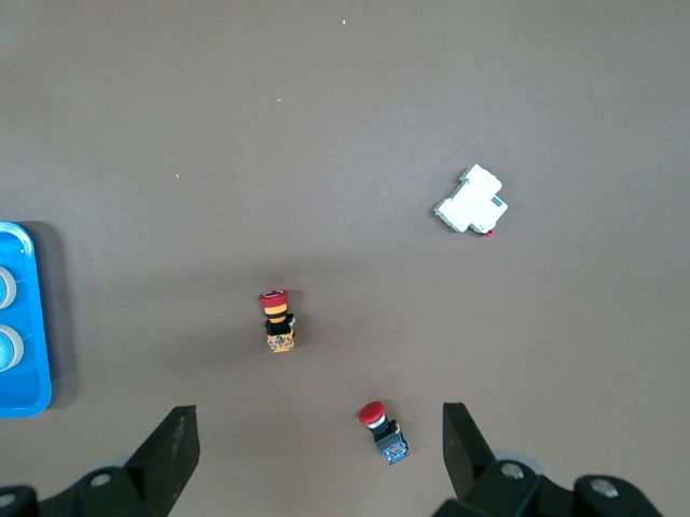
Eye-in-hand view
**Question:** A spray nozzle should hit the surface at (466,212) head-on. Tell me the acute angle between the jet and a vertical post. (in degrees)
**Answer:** 1°.

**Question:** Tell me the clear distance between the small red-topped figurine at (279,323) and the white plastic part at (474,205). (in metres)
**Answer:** 0.214 meters.

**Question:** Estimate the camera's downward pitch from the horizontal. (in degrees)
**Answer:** 84°.

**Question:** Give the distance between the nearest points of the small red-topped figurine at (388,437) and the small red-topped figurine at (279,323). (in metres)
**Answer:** 0.129 meters.

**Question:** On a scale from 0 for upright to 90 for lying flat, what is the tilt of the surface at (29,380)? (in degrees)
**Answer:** 88°.

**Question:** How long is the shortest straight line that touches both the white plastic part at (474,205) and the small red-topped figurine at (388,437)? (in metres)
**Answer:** 0.252 meters.

